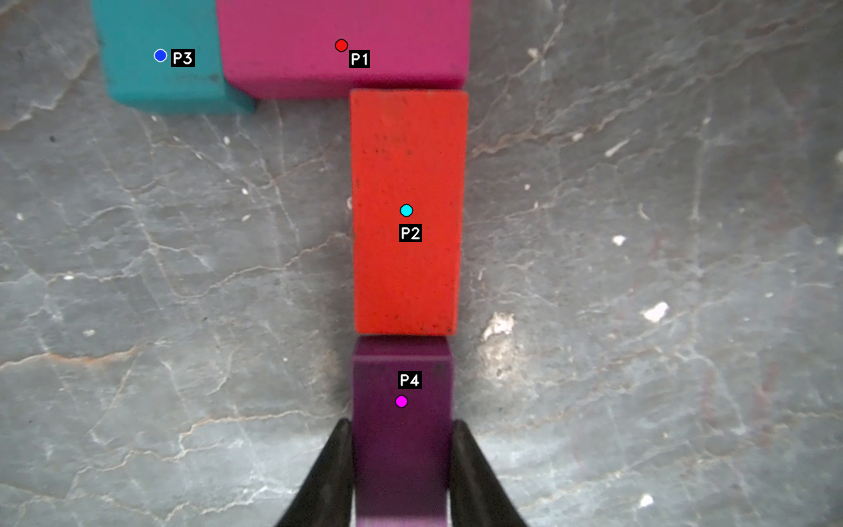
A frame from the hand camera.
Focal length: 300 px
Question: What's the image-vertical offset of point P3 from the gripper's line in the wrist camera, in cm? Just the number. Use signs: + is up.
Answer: 9.8

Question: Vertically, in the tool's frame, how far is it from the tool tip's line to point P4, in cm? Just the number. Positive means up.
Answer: 2.0

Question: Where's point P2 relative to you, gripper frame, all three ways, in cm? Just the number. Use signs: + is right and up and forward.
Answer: [-0.1, 6.5, 1.2]

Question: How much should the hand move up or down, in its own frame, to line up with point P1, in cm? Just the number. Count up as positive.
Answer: 10.0

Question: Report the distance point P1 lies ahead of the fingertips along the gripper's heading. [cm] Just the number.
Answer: 2.2

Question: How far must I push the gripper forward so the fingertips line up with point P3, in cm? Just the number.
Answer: 2.3

